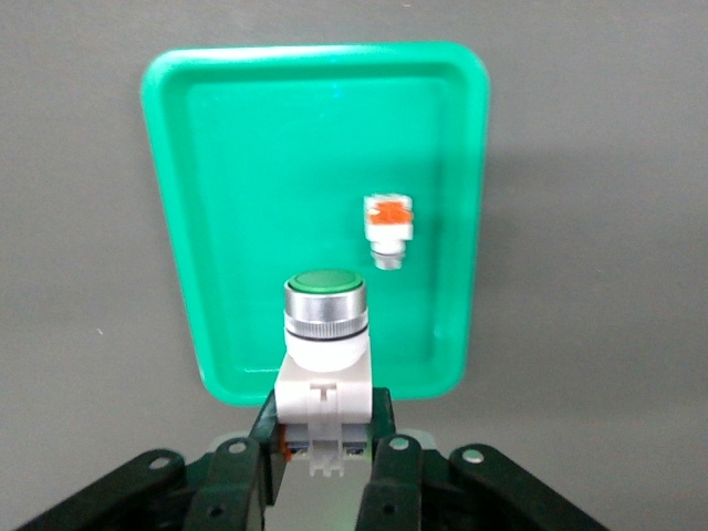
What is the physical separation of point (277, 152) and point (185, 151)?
0.247ft

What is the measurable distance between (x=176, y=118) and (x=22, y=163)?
0.478 feet

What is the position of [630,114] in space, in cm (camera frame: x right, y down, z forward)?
(23.4, -13.4, 36.5)

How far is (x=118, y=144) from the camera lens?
0.360 m

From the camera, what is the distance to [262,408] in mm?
146

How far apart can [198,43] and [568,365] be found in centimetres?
47.7

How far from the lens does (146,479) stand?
103 mm

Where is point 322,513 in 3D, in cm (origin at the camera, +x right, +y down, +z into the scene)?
(-4.6, 31.9, 55.8)

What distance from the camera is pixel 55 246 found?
395 mm

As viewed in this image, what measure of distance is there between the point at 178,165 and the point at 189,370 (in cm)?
22.3

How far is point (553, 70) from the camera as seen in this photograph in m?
0.348

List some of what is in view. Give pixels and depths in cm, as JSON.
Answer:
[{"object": "white-bodied green button", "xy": [323, 321], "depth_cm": 13.6}]

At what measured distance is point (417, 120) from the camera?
35.9 cm

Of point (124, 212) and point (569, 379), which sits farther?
point (569, 379)

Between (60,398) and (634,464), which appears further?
(634,464)

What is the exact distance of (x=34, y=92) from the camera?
341mm

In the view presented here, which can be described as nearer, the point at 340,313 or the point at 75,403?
the point at 340,313

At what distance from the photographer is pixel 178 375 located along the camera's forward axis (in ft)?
1.509
